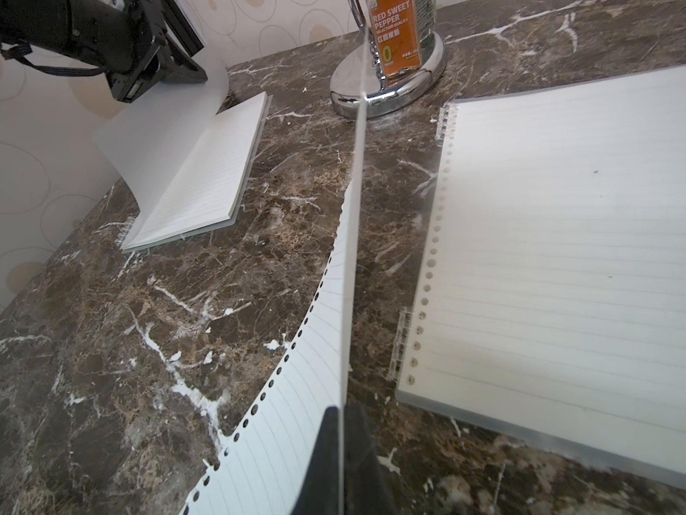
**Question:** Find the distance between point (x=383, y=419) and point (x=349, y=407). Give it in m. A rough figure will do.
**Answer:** 0.09 m.

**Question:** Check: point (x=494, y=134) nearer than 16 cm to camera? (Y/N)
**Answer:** N.

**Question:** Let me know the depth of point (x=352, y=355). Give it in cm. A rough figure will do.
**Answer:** 20 cm.

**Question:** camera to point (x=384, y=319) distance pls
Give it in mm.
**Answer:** 202 mm.

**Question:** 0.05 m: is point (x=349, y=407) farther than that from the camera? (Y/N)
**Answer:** Y.

